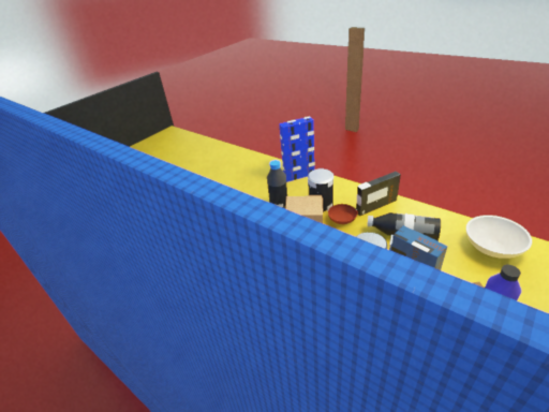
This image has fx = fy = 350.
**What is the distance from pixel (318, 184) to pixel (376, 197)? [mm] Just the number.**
175

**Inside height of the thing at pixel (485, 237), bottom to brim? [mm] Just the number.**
45

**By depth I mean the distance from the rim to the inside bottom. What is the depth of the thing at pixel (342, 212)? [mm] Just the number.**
20

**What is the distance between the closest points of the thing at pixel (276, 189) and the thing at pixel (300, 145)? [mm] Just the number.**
102

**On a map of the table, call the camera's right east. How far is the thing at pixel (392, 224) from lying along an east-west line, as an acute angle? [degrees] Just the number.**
17

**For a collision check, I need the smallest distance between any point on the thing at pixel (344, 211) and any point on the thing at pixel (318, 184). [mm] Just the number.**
12

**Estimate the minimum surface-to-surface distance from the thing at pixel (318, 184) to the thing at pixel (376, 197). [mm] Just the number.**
70

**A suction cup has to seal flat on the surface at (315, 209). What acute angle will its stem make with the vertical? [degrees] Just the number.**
2

